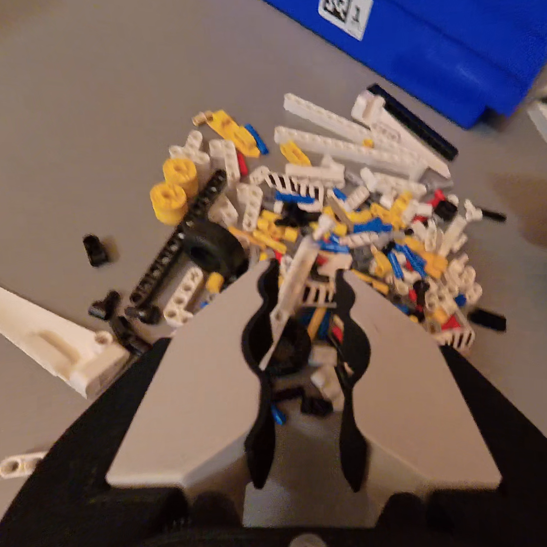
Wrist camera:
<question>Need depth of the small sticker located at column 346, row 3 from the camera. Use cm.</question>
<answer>29.2 centimetres.</answer>
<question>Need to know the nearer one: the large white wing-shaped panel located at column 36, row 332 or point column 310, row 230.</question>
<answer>The large white wing-shaped panel located at column 36, row 332.</answer>
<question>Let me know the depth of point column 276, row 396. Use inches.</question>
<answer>6.9 inches.</answer>
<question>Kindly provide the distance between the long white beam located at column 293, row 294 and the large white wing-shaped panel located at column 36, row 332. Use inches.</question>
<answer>4.7 inches.</answer>
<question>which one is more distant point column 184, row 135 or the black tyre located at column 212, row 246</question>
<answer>Point column 184, row 135.</answer>
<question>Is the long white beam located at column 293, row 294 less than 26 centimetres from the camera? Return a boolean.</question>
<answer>True</answer>
